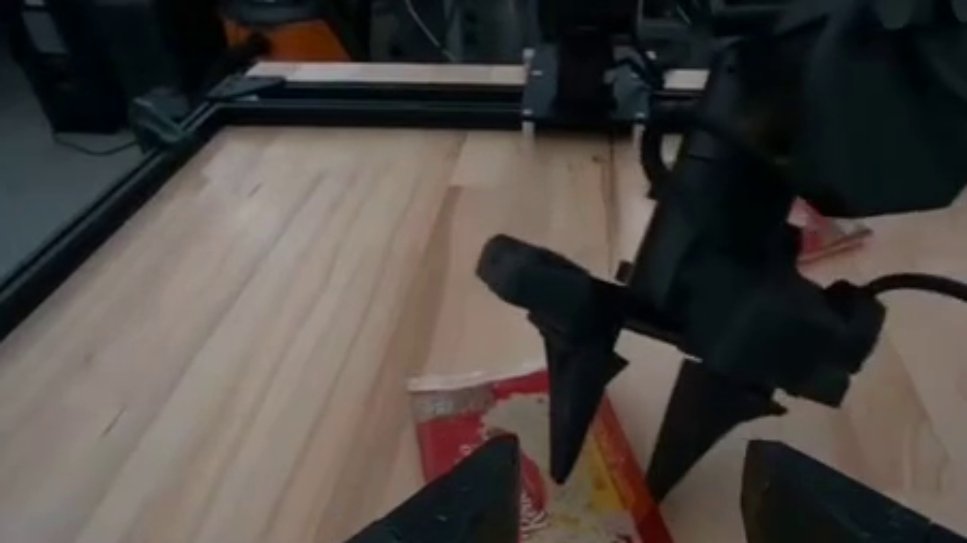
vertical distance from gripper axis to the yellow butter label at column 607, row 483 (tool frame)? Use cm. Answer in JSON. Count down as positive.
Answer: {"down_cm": 13.0}
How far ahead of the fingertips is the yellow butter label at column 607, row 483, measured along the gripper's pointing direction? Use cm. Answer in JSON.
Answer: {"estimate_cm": 21.6}
